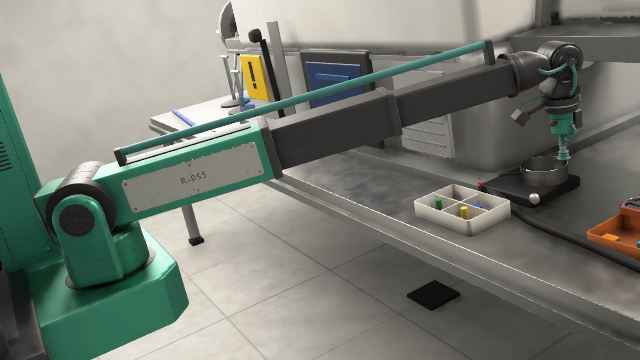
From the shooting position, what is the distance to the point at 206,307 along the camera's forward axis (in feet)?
9.876

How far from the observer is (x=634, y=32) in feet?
4.280

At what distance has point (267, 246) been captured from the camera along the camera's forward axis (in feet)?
11.703

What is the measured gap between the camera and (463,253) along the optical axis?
1327mm

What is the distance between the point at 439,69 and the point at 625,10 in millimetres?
477

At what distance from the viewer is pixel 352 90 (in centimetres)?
192.8

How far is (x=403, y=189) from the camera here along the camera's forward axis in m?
1.717

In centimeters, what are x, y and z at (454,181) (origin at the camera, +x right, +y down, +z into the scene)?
(37.5, 0.4, 164.1)

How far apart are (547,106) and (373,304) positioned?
1.794 m

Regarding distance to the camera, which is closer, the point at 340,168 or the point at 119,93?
the point at 340,168

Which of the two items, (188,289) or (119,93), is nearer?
(188,289)

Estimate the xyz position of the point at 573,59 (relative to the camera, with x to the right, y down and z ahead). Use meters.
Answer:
(0.452, -0.215, 1.049)

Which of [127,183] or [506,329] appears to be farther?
[506,329]

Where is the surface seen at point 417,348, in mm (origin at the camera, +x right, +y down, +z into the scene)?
(394, 681, 2380)

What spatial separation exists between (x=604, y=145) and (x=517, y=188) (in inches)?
17.37

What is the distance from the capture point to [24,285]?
3.435ft

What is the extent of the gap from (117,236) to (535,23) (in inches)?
48.16

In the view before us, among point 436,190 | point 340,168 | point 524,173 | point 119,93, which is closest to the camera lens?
point 524,173

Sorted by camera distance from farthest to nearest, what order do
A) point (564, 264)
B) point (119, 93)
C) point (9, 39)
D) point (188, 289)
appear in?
1. point (119, 93)
2. point (9, 39)
3. point (188, 289)
4. point (564, 264)

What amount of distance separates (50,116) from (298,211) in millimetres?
2228

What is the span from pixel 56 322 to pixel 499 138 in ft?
3.880

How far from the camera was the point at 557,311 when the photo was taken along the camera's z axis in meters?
1.106

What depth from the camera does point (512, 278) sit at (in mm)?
1212
